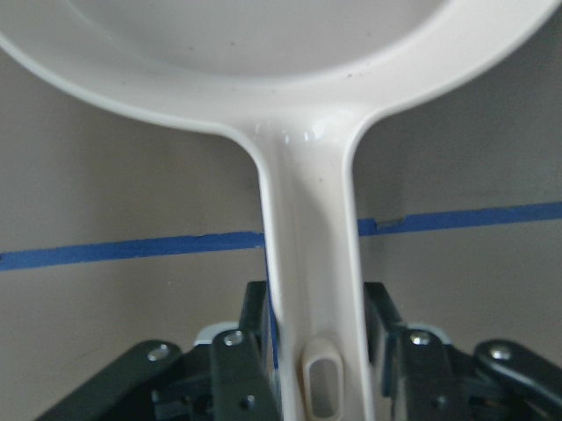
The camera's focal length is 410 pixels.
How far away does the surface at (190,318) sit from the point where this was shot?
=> 20.9 cm
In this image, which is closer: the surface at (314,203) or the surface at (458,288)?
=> the surface at (314,203)
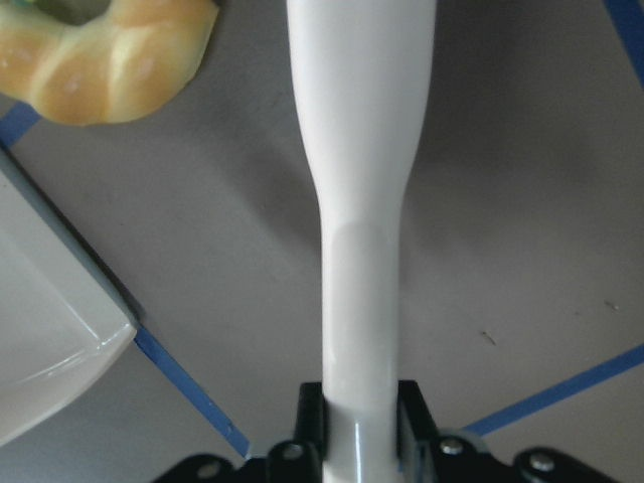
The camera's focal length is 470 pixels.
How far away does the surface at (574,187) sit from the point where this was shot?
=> 18.5 cm
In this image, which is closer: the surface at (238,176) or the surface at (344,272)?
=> the surface at (344,272)
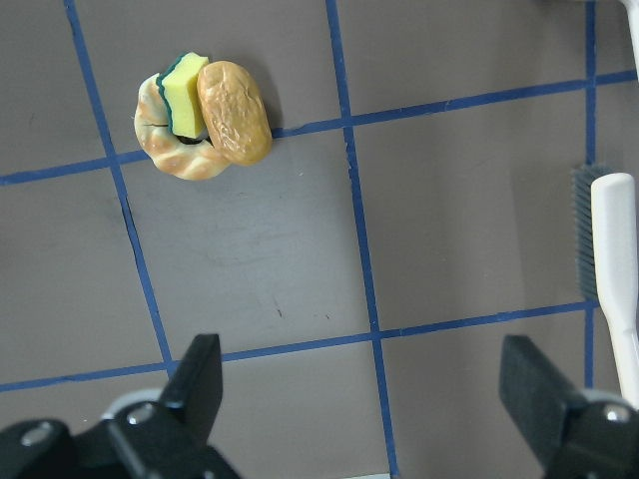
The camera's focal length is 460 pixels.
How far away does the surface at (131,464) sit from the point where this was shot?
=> 8.5 cm
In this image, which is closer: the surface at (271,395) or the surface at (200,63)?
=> the surface at (200,63)
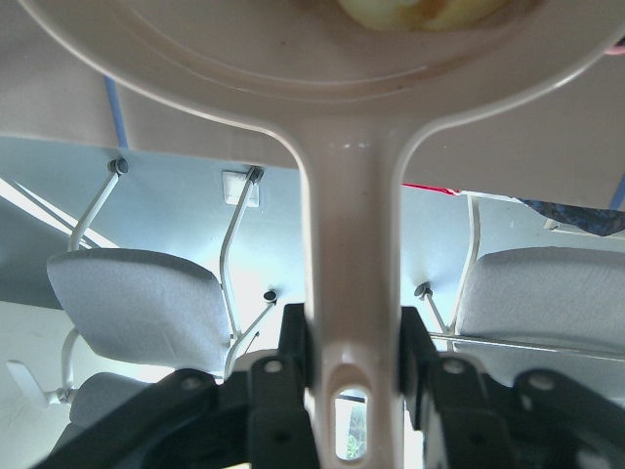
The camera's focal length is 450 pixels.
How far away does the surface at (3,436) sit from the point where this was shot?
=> 139.1 cm
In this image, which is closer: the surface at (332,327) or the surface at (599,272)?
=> the surface at (332,327)
